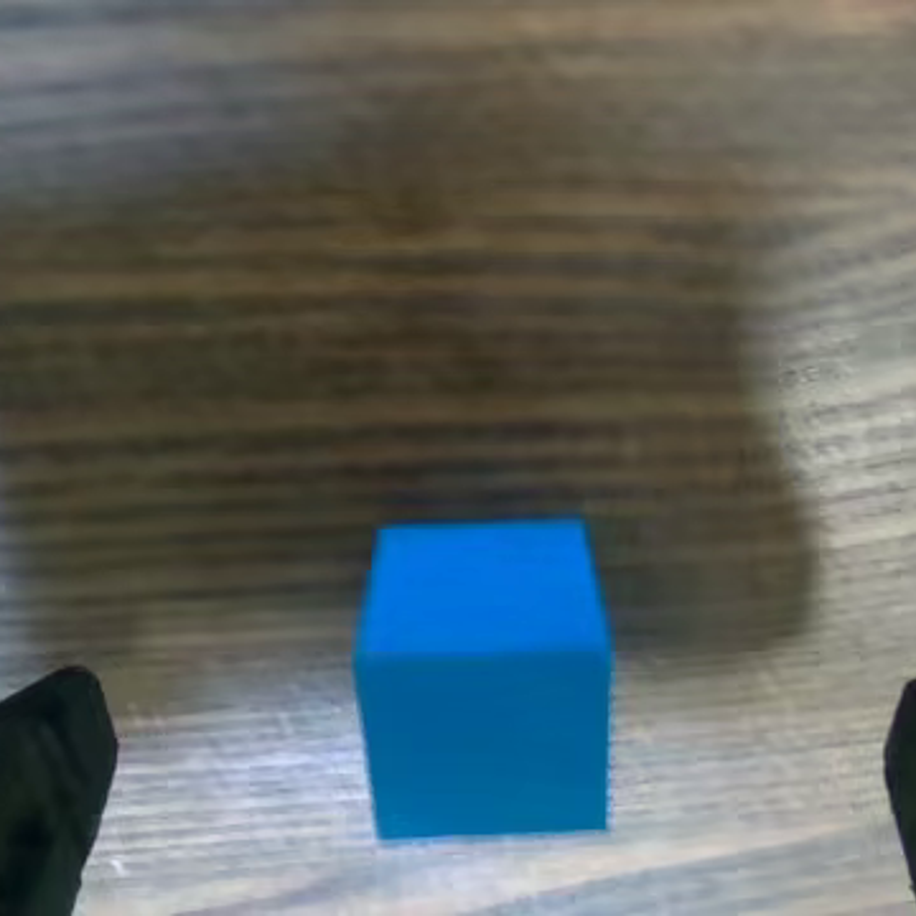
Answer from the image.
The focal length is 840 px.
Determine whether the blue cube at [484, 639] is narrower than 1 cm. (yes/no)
no

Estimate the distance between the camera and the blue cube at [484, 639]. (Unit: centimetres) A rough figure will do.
about 8 cm

